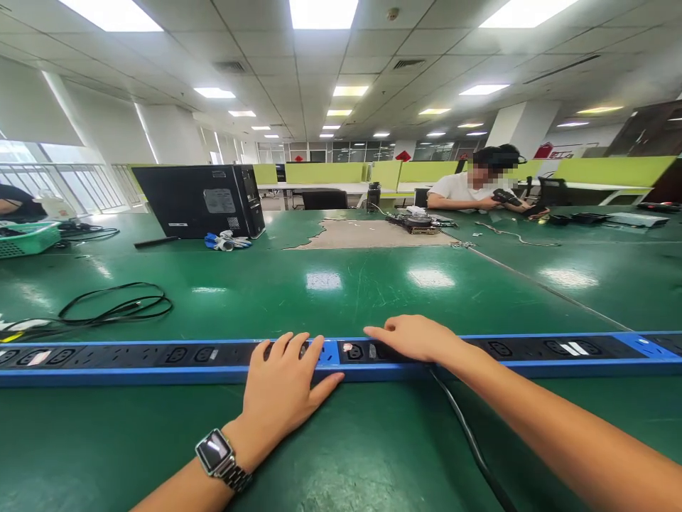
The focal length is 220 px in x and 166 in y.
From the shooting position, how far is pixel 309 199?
200.8cm

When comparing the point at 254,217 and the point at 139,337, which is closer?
the point at 139,337

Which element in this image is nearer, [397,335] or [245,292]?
[397,335]

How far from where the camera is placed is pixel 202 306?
462mm

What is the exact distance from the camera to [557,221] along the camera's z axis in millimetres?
1311

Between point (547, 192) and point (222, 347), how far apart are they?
9.821ft

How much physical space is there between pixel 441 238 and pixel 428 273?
1.259 ft

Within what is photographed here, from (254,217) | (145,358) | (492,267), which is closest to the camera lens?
(145,358)

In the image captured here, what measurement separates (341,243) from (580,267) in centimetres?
75.7

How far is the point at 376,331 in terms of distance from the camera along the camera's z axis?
12.85 inches

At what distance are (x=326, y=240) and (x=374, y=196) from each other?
708 millimetres

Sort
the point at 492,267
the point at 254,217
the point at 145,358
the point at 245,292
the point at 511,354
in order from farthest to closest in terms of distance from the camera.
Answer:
the point at 254,217 > the point at 492,267 > the point at 245,292 > the point at 511,354 > the point at 145,358

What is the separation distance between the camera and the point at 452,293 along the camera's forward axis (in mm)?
569

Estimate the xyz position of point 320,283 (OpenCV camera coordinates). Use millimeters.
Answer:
(-58, 94, 579)

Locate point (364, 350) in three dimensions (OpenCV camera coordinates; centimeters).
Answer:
(3.3, 18.1, 32.5)

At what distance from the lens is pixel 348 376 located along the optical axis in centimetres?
30.2

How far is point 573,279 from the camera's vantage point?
0.690m

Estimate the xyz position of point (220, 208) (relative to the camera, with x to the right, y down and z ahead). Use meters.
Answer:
(-0.484, -0.252, 0.848)

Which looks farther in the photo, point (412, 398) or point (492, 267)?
point (492, 267)

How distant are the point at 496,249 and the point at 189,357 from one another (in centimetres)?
100.5

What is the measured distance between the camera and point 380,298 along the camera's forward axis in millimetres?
529

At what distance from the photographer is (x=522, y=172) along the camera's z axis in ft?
14.680

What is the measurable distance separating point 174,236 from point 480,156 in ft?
6.070
